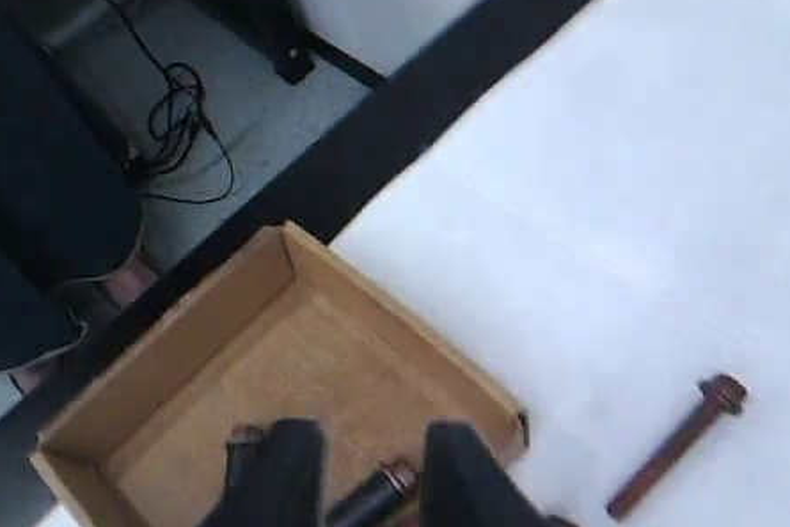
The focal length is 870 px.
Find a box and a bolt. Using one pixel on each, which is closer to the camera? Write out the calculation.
Box: at (221, 375), depth ≈ 42.5 cm
Bolt: at (677, 446), depth ≈ 34.9 cm
Depths: 34.9 < 42.5
Closer to the camera: bolt
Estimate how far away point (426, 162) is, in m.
0.468
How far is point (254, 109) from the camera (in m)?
1.548
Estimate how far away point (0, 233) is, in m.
1.054
